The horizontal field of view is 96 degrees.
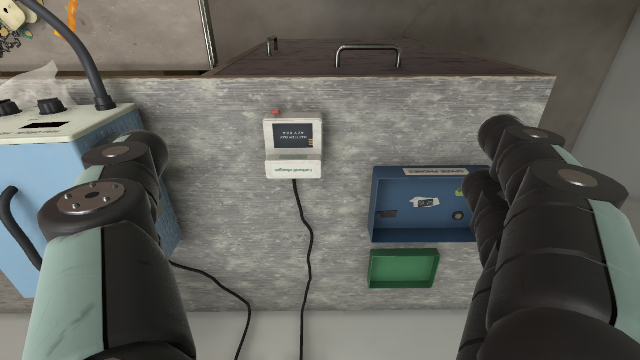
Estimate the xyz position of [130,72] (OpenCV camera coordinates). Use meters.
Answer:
(-0.419, -0.238, 0.643)

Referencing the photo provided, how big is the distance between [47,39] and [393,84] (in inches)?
21.98

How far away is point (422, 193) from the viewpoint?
499 millimetres

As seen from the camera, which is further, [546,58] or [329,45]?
[546,58]

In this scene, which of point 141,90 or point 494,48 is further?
point 494,48

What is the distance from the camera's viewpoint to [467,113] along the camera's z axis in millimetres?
431

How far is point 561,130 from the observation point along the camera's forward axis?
1254mm

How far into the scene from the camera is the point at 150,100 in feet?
1.374

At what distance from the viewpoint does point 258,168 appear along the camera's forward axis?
47.5 cm

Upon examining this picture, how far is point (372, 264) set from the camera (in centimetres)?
58.2

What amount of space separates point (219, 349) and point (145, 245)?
0.620 meters

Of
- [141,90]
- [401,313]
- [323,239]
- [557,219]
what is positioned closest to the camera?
[557,219]

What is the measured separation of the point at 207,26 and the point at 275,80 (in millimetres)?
172

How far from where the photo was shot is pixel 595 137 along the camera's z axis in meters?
1.190

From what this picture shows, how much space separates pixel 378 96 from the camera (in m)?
0.418

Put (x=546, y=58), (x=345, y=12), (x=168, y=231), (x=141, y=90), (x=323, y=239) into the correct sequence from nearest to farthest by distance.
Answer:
1. (x=141, y=90)
2. (x=168, y=231)
3. (x=323, y=239)
4. (x=345, y=12)
5. (x=546, y=58)

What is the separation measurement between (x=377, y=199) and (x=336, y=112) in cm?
17.1

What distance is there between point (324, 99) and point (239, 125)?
0.438 ft

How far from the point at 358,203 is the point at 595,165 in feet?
4.149

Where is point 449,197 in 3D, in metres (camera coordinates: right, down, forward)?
(0.224, 0.030, 0.504)

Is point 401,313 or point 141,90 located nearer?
point 141,90

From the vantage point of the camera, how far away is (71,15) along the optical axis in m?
0.456

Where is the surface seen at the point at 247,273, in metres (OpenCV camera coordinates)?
(-0.148, 0.191, 0.595)
